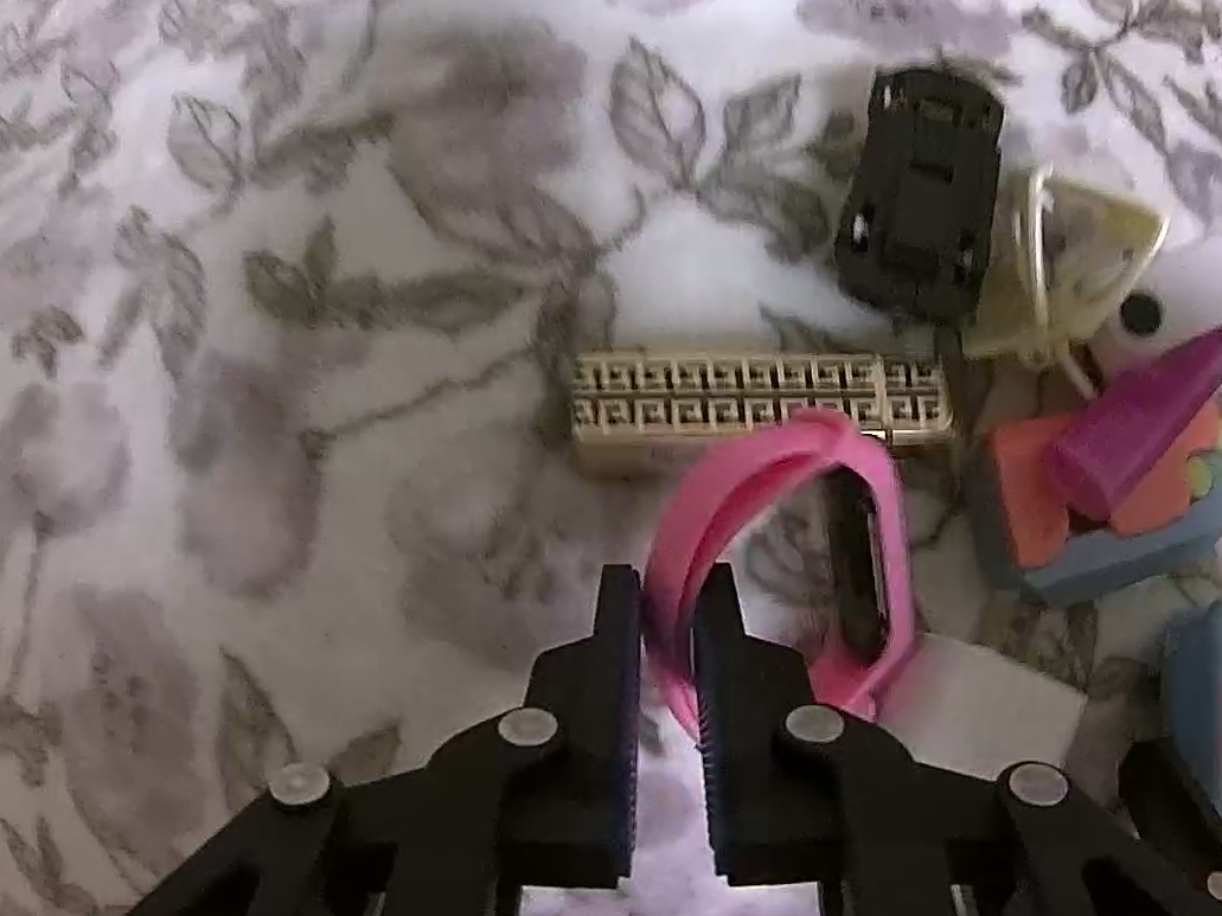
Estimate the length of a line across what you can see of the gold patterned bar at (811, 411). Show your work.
Actual size ≈ 8.1 cm
Endpoints: (570, 411), (952, 411)
Size in the image = 952 - 570 = 382 px
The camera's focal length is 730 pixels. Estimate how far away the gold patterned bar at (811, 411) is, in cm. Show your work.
Depth = focal length * actual size / size in the image = 730 * 8.1 / 382 = 15.5 cm
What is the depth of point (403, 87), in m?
0.190
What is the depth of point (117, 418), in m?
0.163
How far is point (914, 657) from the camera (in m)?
0.127
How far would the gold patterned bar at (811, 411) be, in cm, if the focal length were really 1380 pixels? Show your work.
Depth = focal length * actual size / size in the image = 1380 * 8.1 / 382 = 29.3 cm
